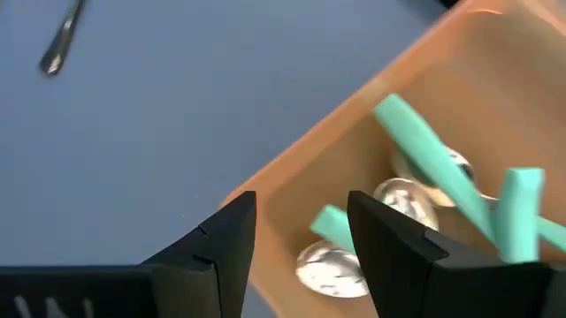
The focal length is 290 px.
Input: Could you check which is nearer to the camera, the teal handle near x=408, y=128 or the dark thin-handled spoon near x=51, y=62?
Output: The teal handle is in front.
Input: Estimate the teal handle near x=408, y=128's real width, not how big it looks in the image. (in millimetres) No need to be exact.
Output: Something like 16 mm.
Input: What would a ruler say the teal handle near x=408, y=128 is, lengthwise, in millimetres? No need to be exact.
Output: It's 98 mm long.
